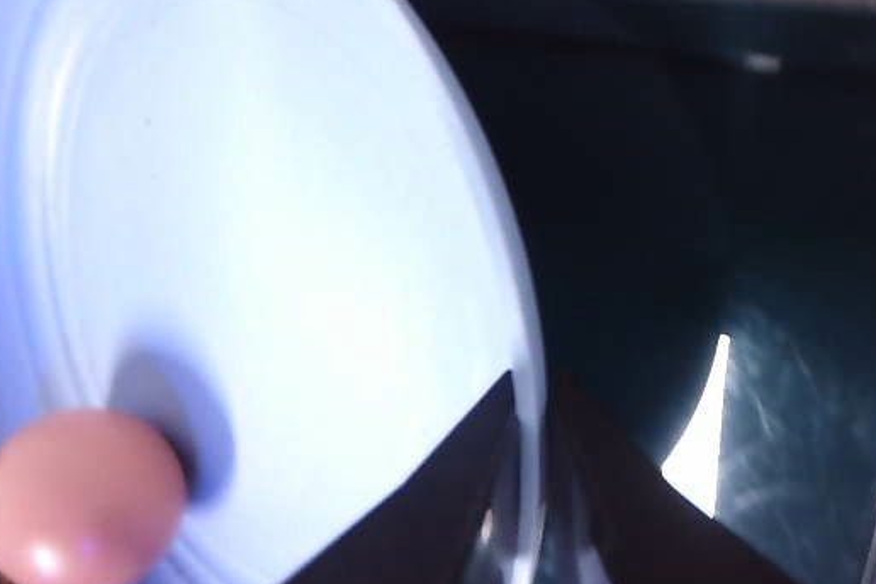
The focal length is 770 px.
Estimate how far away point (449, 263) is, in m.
0.13
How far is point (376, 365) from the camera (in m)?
0.15
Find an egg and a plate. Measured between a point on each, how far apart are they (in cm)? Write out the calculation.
Egg: pixel (82, 494), depth ≈ 16.9 cm
Plate: pixel (252, 245), depth ≈ 16.6 cm
Difference across the image ≈ 6.7 cm
Depth difference = 16.9 − 16.6 = 0.3 cm
Distance = √(difference across the image² + depth difference²) = √(6.7² + 0.3²) = 6.7 cm
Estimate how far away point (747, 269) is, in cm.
13.1
